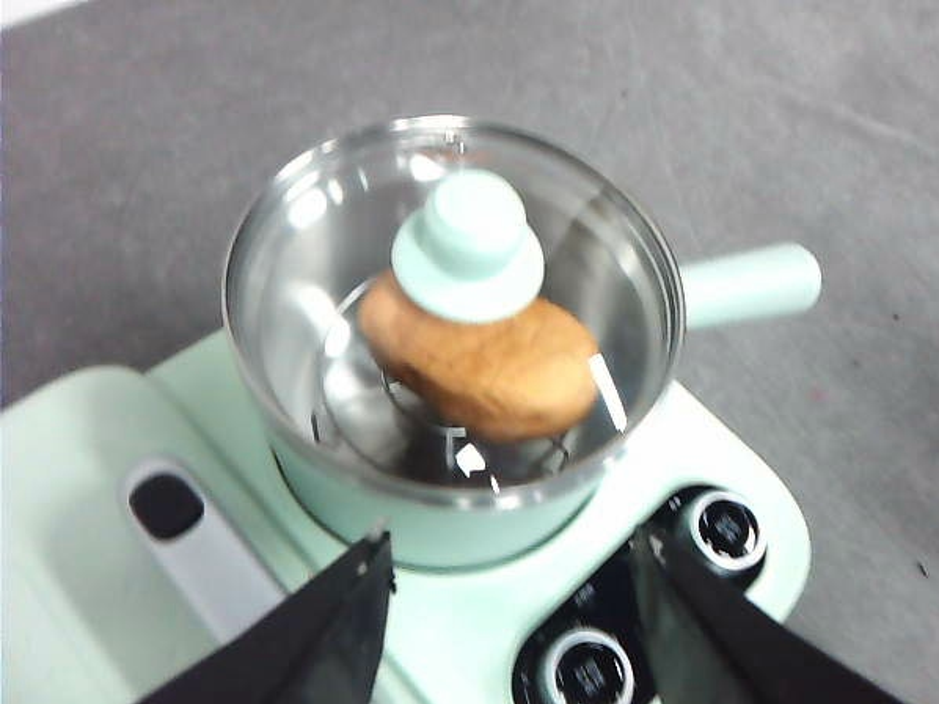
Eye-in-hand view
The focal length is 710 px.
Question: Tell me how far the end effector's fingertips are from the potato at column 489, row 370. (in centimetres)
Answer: Estimated at 11.1 centimetres.

